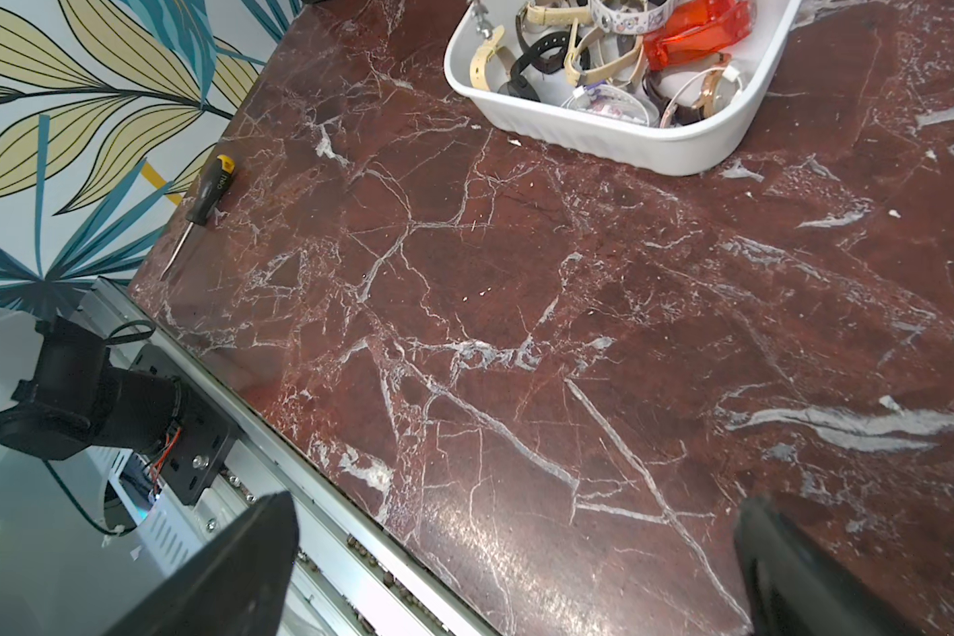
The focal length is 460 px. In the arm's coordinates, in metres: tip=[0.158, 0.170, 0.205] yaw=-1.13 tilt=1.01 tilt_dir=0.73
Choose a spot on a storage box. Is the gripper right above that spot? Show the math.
Storage box: pixel (642, 141)
Spot straight below the gripper: (649, 517)
Gap right in the image ≈ 0.030 m
Gap up in the image ≈ 0.192 m
Image right, in the arm's axes = (cos(yaw), sin(yaw)) = (cos(-1.13), sin(-1.13)) = (0.427, -0.904)
Image up, in the arm's axes = (-sin(yaw), cos(yaw)) = (0.904, 0.427)
Move = gap right × image right + gap up × image up = 0.030 × (0.427, -0.904) + 0.192 × (0.904, 0.427) = (0.186, 0.055) m
Target = tip + move = (0.158, 0.170) + (0.186, 0.055) = (0.344, 0.225) m
Length of the move = √(0.186² + 0.055²) = 0.194 m
Lined up (within 0.02 m)? 0.194 ≥ 0.02, so no
